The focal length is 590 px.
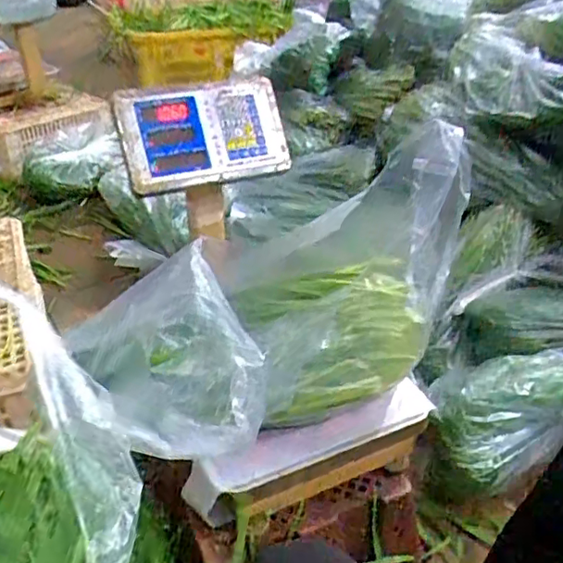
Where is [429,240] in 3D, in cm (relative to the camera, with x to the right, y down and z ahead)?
(17.6, -4.9, 70.3)

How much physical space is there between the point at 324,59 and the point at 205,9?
931mm

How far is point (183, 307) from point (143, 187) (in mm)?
420

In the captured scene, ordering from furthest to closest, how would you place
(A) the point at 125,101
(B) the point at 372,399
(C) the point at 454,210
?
(A) the point at 125,101 → (B) the point at 372,399 → (C) the point at 454,210

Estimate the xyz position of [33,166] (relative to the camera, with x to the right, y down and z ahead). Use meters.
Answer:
(-0.757, -0.353, 1.800)

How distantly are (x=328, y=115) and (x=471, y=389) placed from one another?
0.82 meters

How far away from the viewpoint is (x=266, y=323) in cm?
73.3

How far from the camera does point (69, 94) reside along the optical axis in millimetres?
2003

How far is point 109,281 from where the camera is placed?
61.47 inches

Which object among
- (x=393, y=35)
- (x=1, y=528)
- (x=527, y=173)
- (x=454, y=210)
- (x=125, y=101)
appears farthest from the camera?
(x=393, y=35)

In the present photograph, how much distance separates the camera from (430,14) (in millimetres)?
1085

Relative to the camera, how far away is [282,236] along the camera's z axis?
131.4 cm

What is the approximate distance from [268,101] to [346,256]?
28.0 cm

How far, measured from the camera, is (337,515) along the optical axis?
0.77 m

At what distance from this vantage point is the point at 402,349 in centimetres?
72.1

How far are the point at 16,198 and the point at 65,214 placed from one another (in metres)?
0.20

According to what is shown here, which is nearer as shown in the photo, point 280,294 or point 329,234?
point 280,294

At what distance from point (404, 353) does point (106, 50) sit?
211.0 centimetres

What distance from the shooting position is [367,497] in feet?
2.61

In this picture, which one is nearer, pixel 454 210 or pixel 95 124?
pixel 454 210

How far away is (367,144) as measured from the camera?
1.43m

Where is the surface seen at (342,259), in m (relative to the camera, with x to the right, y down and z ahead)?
(0.098, -0.035, 0.954)
